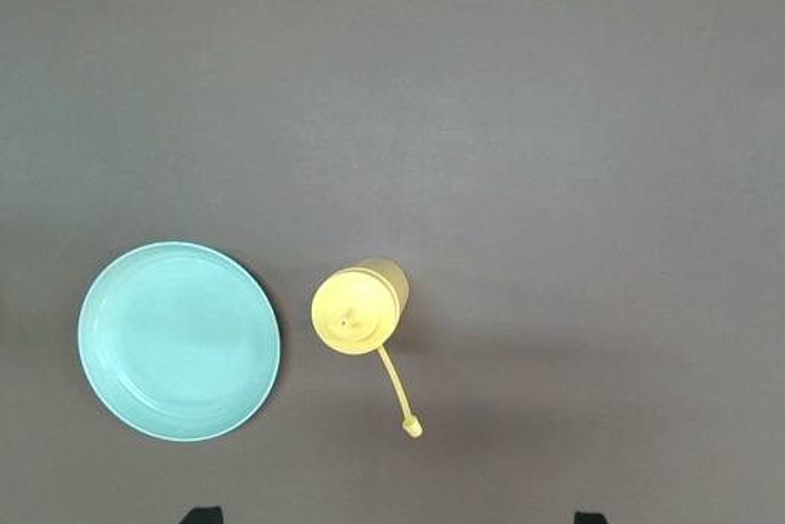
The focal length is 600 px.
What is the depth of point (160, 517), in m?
0.627
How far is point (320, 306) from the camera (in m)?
0.429
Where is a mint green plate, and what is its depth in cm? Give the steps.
Position in the image: (178, 329)
Edges: (79, 341), (278, 341)
Apparent size = 278 - 79 = 199 px
Actual size: about 19.6 cm
Distance from the camera = focal length * actual size / apparent size = 600 * 19.6 / 199 = 59.1 cm
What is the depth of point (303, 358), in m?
0.605
